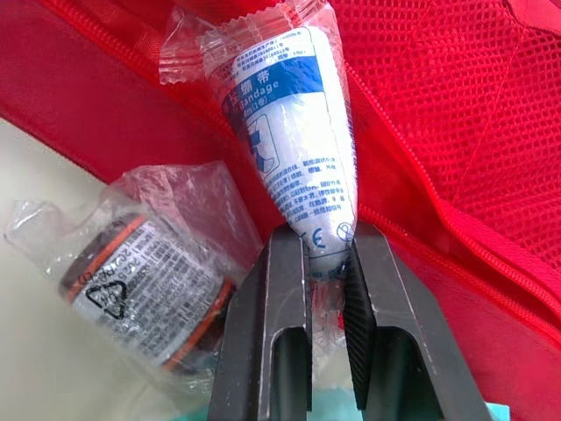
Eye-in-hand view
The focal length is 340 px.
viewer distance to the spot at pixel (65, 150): 99 mm
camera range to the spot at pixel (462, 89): 116 mm
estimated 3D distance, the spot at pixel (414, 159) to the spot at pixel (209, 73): 65 mm
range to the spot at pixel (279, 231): 81 mm
